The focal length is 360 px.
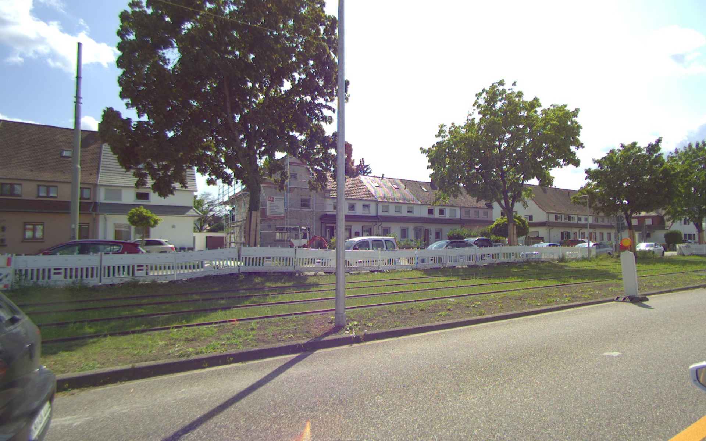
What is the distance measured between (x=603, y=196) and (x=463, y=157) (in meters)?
18.4

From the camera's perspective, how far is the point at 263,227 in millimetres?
32876

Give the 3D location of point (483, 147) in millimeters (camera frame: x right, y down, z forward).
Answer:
(7560, -4299, 21436)

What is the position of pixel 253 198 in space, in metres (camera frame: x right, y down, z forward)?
(-4.22, -0.99, 14.91)

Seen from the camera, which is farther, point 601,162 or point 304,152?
point 601,162

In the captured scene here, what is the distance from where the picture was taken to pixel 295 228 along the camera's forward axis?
30.6m

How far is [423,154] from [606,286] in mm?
13792

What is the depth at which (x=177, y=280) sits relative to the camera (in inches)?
481

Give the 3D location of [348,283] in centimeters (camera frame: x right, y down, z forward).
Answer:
(-27, 200, 1243)

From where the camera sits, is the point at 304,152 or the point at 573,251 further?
the point at 573,251

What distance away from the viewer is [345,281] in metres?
12.9

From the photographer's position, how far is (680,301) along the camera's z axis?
330 inches

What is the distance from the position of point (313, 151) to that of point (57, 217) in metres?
20.9

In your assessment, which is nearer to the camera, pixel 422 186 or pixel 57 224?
pixel 57 224

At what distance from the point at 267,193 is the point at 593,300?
1119 inches

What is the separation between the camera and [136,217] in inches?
810

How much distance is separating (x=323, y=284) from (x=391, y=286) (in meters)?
2.42

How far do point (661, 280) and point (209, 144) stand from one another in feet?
63.2

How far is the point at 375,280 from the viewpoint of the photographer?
13.3m

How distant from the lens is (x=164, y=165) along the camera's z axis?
45.3ft

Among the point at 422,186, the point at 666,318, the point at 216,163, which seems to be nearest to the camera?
the point at 666,318

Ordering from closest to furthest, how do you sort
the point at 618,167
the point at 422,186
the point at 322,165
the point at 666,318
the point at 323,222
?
the point at 666,318 < the point at 322,165 < the point at 618,167 < the point at 323,222 < the point at 422,186

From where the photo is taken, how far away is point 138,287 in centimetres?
1115
